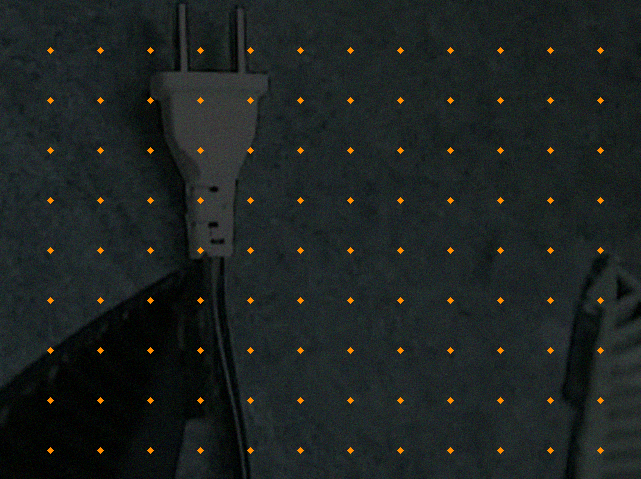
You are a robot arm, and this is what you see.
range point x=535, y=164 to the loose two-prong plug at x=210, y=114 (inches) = 3.3
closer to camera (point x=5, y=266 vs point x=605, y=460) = point x=605, y=460
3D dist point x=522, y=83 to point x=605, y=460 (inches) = 6.4
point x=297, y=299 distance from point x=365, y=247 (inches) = 0.8
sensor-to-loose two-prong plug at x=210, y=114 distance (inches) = 8.0
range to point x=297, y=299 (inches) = 8.5
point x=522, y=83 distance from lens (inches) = 9.6
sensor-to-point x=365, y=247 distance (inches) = 8.8
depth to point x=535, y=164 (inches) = 9.5
